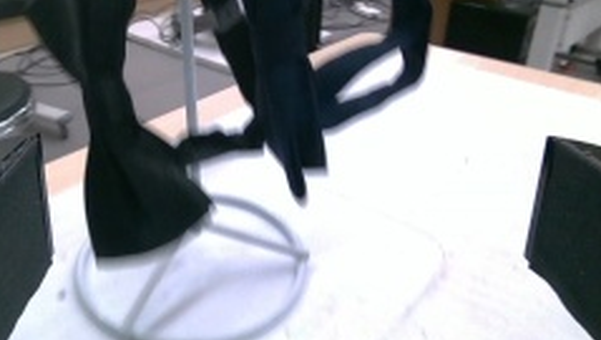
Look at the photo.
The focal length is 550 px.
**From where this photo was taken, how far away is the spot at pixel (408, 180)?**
430 mm

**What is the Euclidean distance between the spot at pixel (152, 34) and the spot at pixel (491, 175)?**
2421 mm

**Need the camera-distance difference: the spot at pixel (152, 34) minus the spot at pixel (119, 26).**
2416 mm

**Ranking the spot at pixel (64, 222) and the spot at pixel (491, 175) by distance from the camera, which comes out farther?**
the spot at pixel (491, 175)

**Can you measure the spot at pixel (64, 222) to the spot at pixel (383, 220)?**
215 mm

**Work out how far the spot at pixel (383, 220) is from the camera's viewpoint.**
383 mm

